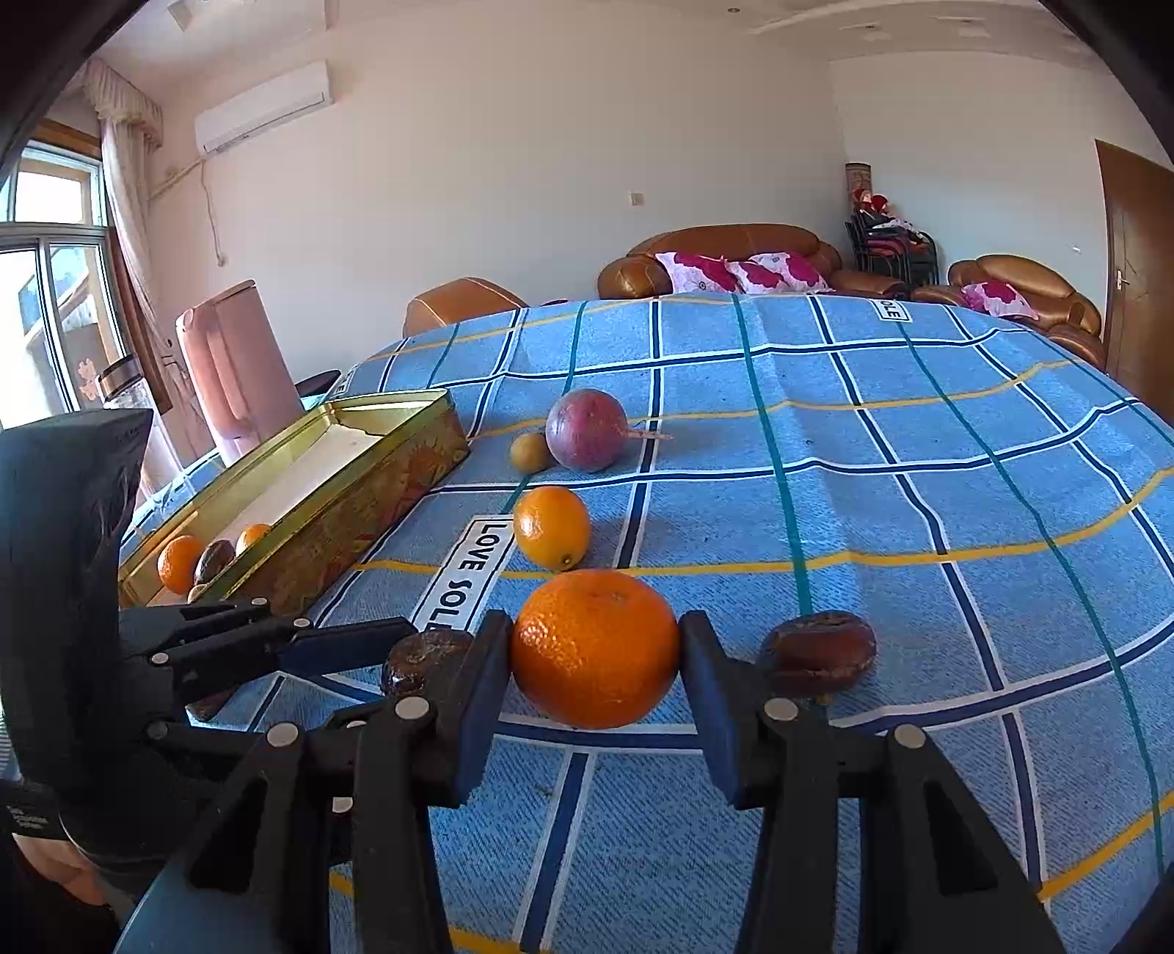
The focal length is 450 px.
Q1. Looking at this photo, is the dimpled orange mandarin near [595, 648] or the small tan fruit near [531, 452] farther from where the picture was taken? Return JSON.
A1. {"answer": "small tan fruit"}

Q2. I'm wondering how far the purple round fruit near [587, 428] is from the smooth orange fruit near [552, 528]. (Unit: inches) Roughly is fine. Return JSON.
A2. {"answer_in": 3}

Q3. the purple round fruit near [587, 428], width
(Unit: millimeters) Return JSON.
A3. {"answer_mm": 49}

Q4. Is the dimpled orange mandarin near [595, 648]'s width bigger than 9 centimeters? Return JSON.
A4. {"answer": false}

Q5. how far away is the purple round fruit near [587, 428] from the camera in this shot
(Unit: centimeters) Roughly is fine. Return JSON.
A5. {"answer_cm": 25}

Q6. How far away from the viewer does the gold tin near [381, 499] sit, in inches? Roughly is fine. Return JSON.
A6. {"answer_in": 10}

